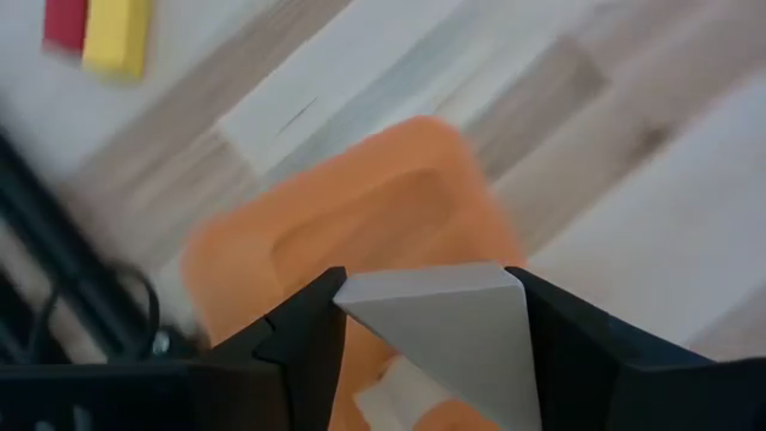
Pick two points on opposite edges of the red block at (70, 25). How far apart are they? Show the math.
Physical size: about 2.5 cm
Edges: (44, 24), (86, 27)
Apparent size = sqrt((86 - 44)^2 + (27 - 24)^2) = 42 px
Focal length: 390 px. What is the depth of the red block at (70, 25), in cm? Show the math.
Depth = focal length * physical size / apparent size = 390 * 2.5 / 42 = 23.2 cm
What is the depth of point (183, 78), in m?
0.230
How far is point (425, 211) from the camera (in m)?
0.216
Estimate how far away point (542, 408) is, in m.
0.083
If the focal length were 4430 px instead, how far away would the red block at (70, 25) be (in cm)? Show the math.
Depth = focal length * physical size / apparent size = 4430 * 2.5 / 42 = 263.7 cm
